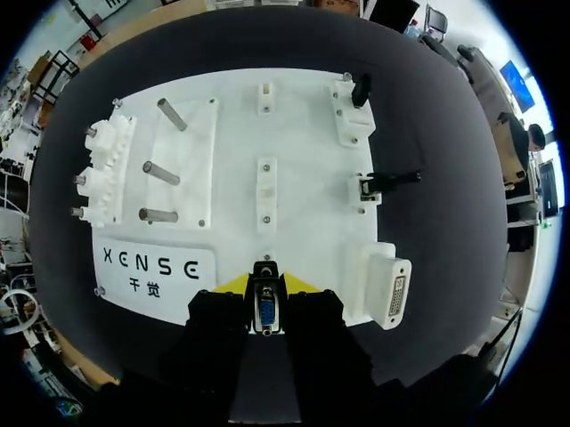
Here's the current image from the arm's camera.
[INFO] range to pixel <429, 178> (cm): 16.0
[INFO] distance pixel <377, 61> to pixel <305, 81> (cm): 13.7
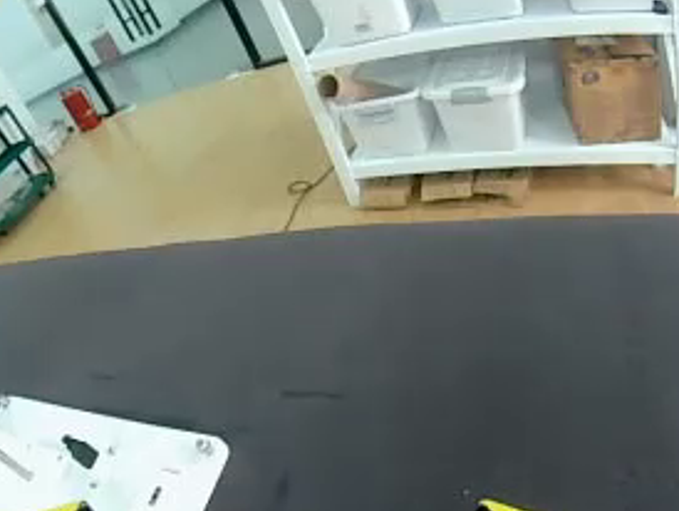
[INFO] range to pixel <157, 93> (cm): 341.6
[INFO] distance pixel <100, 207> to pixel <538, 63> (cm): 208.7
